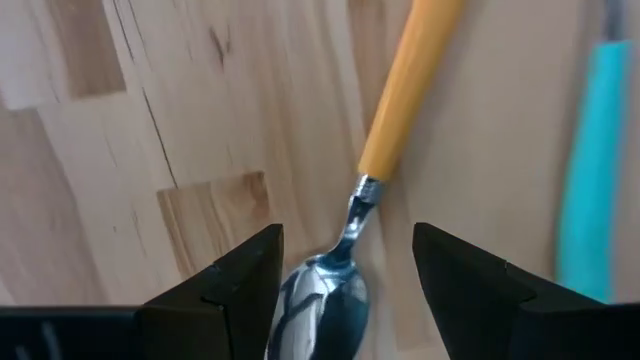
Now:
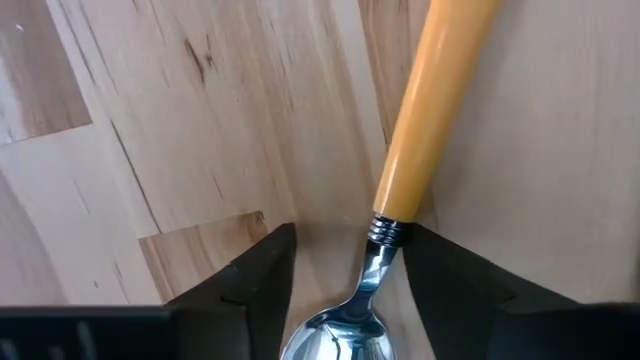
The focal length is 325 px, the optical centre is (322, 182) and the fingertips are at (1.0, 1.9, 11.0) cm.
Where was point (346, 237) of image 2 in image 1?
[331, 194]
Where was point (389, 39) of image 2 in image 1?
[369, 42]
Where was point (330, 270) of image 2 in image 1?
[317, 222]
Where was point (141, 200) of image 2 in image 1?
[162, 156]
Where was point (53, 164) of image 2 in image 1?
[90, 123]
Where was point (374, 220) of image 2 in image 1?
[357, 180]
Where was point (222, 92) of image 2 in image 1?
[236, 72]
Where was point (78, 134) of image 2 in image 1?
[113, 99]
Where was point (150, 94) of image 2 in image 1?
[178, 70]
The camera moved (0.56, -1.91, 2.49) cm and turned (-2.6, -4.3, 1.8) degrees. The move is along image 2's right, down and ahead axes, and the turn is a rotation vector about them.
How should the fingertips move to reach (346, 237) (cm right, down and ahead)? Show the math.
Match in image 1: (331, 194)
Lens distortion: small
Without the rotation = (331, 194) rotated by (2.6, 4.3, -1.8) degrees = (356, 179)
Disparity in y = 179 - 237 = -58 px
Pixels from centre = 179 - 182 = -3 px
Depth = (focal length * move down - pixels from centre * move ahead) / disparity = (325 * (-1.91) - (-3) * 2.49) / (-58) = (-620.75 - (-7.47)) / (-58) = -613.28 / (-58) = 10.6 cm
Right of the camera = (x - centre x) * depth / focal length = (346 - 322) * 10.6 / 325 = 0.8 cm
Down from the camera = (y - centre y) * depth / focal length = (237 - 182) * 10.6 / 325 = 1.8 cm
Offset = (right, down, depth) - fingertips = (0.8, 1.8, 10.6) - (1.0, 1.9, 11.0) = (-0.2, -0.1, -0.4) cm
Between the fingers? yes
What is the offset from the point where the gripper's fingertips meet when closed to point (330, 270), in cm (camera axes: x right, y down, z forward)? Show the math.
Match in image 1: (317, 222)
Lens distortion: small
Without the rotation = (317, 222) rotated by (2.6, 4.3, -1.8) degrees = (342, 207)
Disparity in y = 207 - 270 = -63 px
Pixels from centre = 207 - 182 = 25 px
Depth = (focal length * move down - pixels from centre * move ahead) / disparity = (325 * (-1.91) - 25 * 2.49) / (-63) = (-620.75 - 62.25) / (-63) = -683 / (-63) = 10.8 cm
Right of the camera = (x - centre x) * depth / focal length = (330 - 322) * 10.8 / 325 = 0.3 cm
Down from the camera = (y - centre y) * depth / focal length = (270 - 182) * 10.8 / 325 = 2.9 cm
Offset = (right, down, depth) - fingertips = (0.3, 2.9, 10.8) - (1.0, 1.9, 11.0) = (-0.7, 1.0, -0.2) cm
Between the fingers? yes
